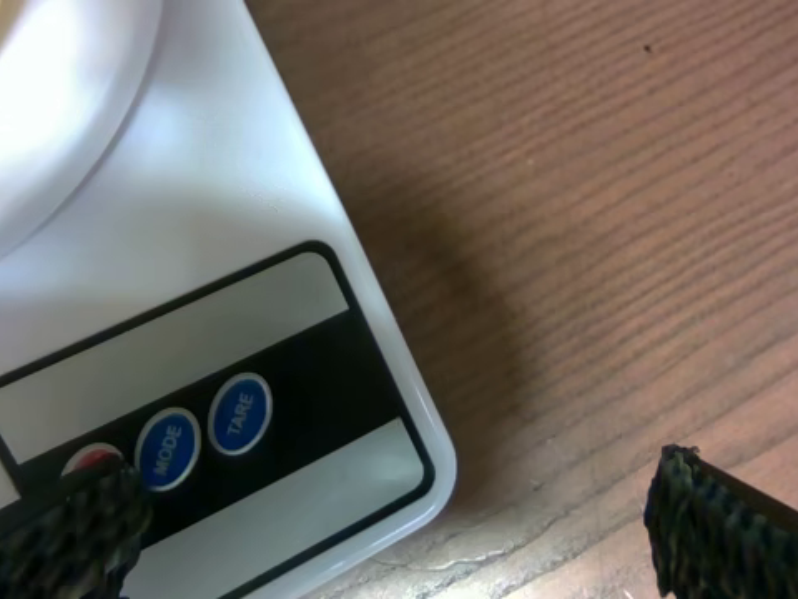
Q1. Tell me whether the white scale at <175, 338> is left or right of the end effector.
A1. left

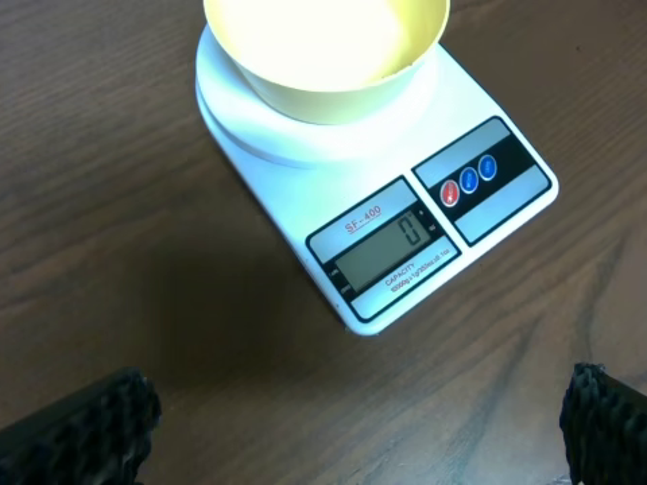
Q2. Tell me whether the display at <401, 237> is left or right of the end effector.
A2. right

